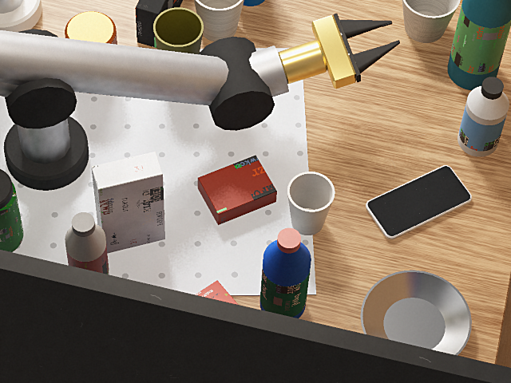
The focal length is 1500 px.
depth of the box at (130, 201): 1.99 m
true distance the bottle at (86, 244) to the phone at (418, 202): 0.49 m
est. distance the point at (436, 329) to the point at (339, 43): 0.43 m
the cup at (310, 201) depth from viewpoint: 2.12 m
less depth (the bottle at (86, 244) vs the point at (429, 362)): The point at (429, 362)
